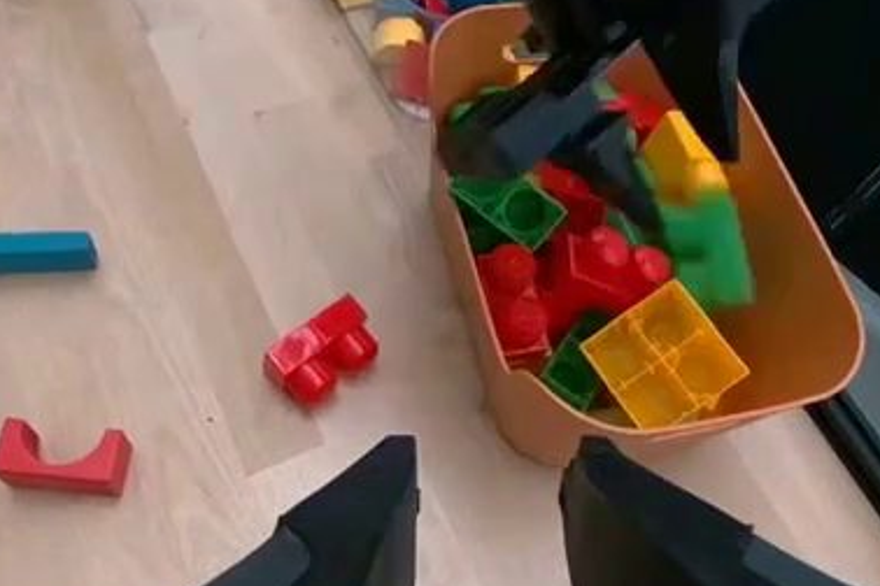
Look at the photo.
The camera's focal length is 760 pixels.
### What would you say the width of the red block at (x=331, y=349) is?
3 cm

### The orange tub is how far from the camera?
43 cm

### If you measured straight from the orange tub at (x=797, y=336) to the red block at (x=331, y=349) with a ruler, what would you get?
27 cm

### The length of the red block at (x=331, y=349) is what?
6 cm

### Please tell me the depth of the red block at (x=331, y=349) as seen from the camera.
45 cm

